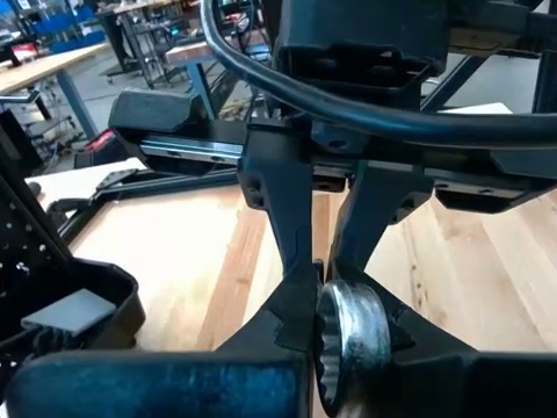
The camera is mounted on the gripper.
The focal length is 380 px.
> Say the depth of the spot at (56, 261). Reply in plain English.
Around 36.8 cm.
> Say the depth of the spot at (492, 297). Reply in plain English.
Around 34.0 cm.
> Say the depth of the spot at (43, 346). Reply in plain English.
Around 29.4 cm.
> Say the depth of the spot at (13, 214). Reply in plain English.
Around 34.3 cm.
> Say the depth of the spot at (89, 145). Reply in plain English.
Around 254.2 cm.
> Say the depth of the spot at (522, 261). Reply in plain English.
Around 36.7 cm.
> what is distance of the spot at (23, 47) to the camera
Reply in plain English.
Its depth is about 407.1 cm.
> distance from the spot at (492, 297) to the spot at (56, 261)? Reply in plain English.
Roughly 41.6 cm.
